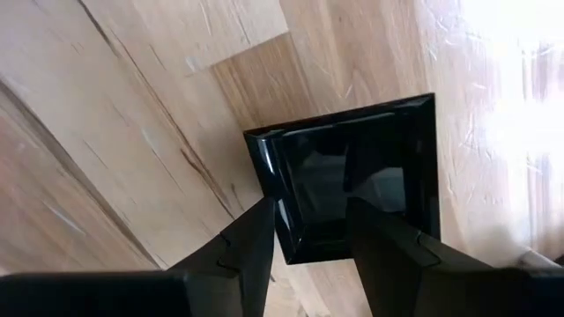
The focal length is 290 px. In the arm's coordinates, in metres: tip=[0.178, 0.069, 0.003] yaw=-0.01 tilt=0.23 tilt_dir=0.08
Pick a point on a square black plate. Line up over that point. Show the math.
Square black plate: at (353, 176)
Where the gripper would land: (304, 194)
Gap right in the picture ~ 0.021 m
Gap up in the picture ~ 0.007 m
Picture right, in the arm's axes = (cos(yaw), sin(yaw)) = (cos(-0.01), sin(-0.01)) = (1.000, -0.010)
Picture up, in the arm's axes = (-sin(yaw), cos(yaw)) = (0.010, 1.000)
Move = gap right * picture right + gap up * picture up = 0.021 * (1.000, -0.010) + 0.007 * (0.010, 1.000) = (0.021, 0.007) m
Goal = tip + move = (0.178, 0.069) + (0.021, 0.007) = (0.199, 0.076) m
Length of the move = sqrt(0.021**2 + 0.007**2) = 0.022 m
Lined up already (within 0.02 m)? 0.022 >= 0.02, so no
